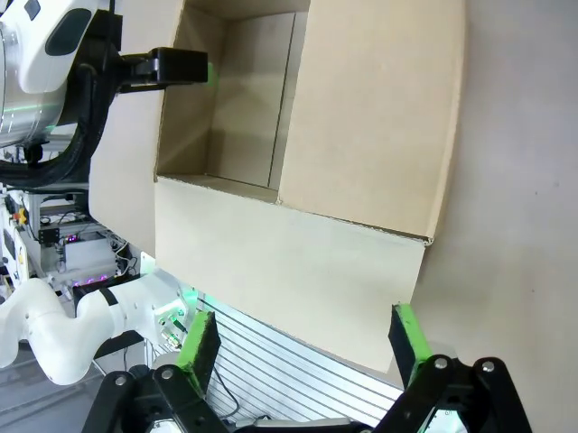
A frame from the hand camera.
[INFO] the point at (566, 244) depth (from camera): 247 mm
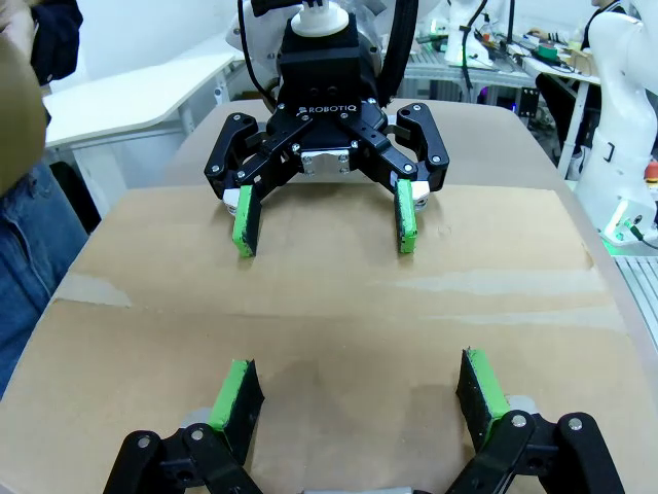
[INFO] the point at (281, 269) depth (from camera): 209 mm
